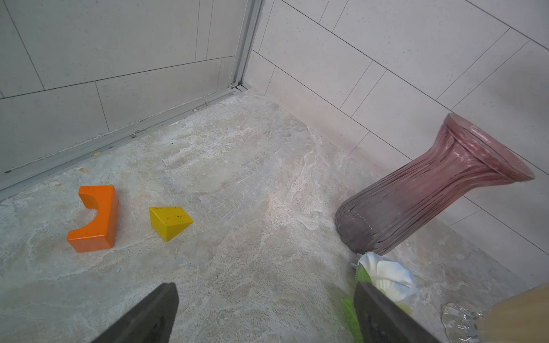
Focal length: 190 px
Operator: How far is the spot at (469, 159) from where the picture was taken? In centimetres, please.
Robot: 19.9
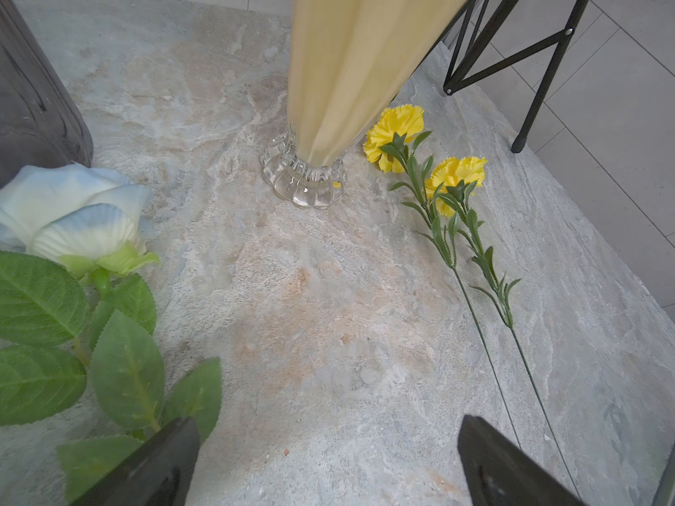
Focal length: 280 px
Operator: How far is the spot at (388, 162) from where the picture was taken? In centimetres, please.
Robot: 34.1
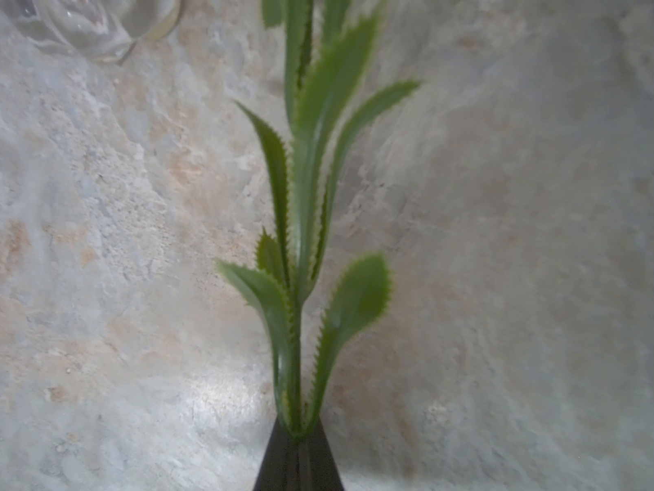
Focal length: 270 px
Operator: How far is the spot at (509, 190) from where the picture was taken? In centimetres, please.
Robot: 9.0
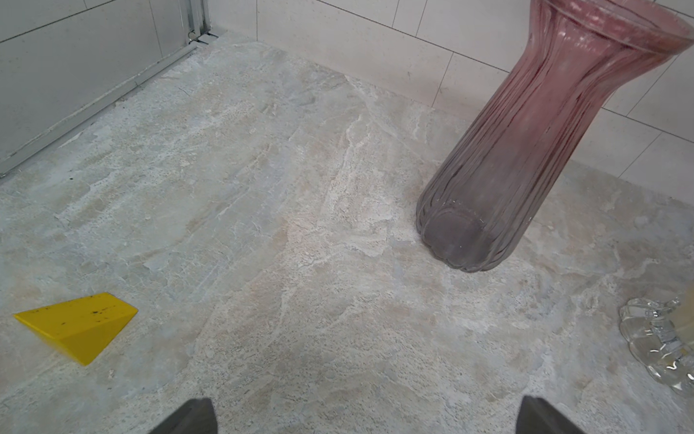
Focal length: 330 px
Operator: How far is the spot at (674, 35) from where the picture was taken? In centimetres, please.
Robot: 15.7
